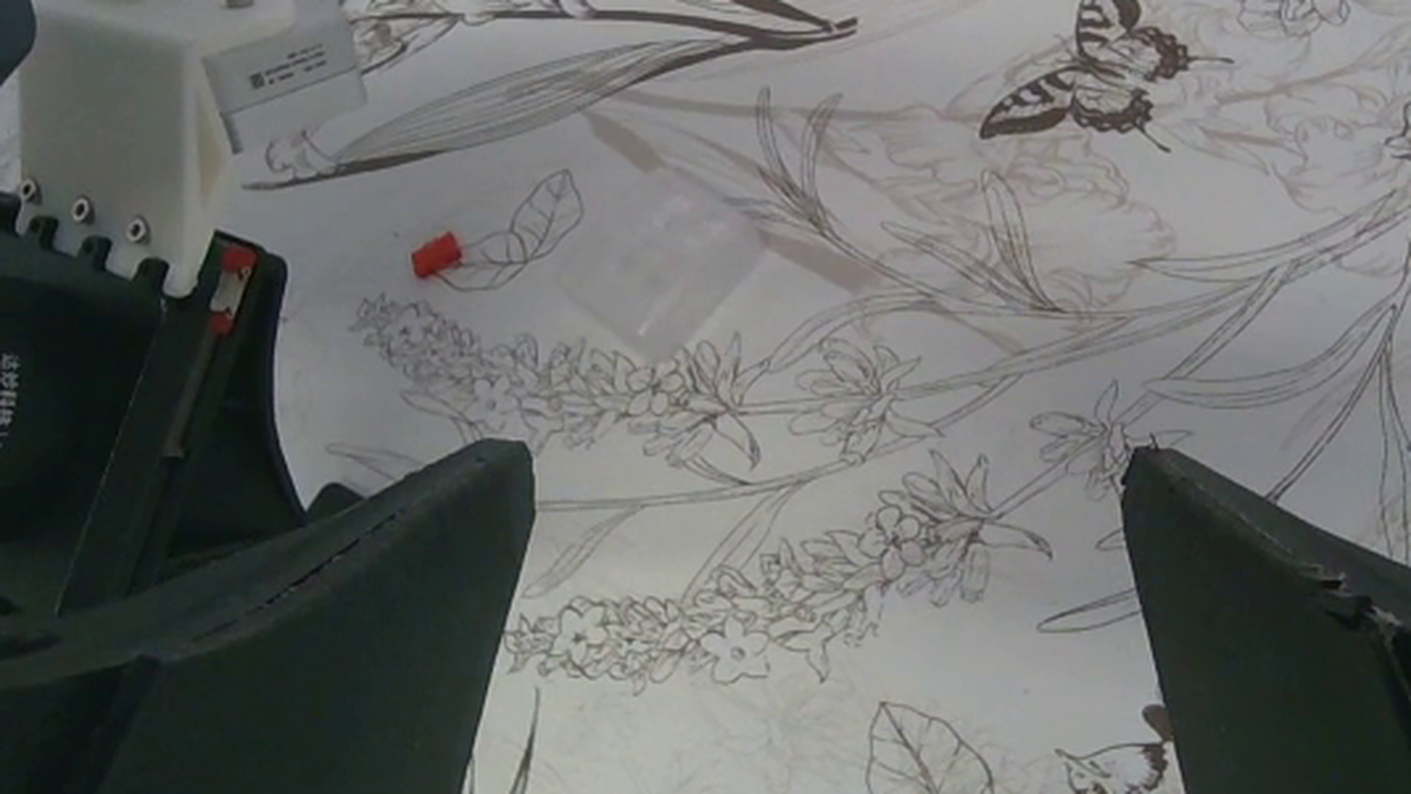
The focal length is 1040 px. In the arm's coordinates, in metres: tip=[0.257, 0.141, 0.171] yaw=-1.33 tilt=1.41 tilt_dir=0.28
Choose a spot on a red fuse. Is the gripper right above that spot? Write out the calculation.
Red fuse: pixel (444, 251)
Where the gripper would land: (950, 701)
Gap right in the picture ≈ -0.188 m
Gap up in the picture ≈ 0.174 m
Picture right, in the arm's axes = (cos(yaw), sin(yaw)) = (cos(-1.33), sin(-1.33)) = (0.238, -0.971)
Picture up, in the arm's axes = (-sin(yaw), cos(yaw)) = (0.971, 0.238)
Move = gap right * picture right + gap up * picture up = -0.188 * (0.238, -0.971) + 0.174 * (0.971, 0.238) = (0.124, 0.224) m
Goal = tip + move = (0.257, 0.141) + (0.124, 0.224) = (0.381, 0.365) m
Length of the move = sqrt(0.124^2 + 0.224^2) = 0.256 m
Lined up (within 0.02 m)? 0.256 >= 0.02, so no
